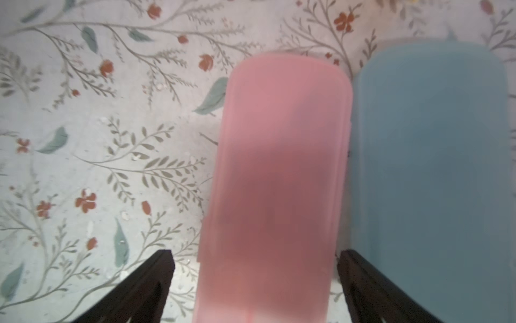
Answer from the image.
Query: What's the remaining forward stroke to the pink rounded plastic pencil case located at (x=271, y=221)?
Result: 2.5 centimetres
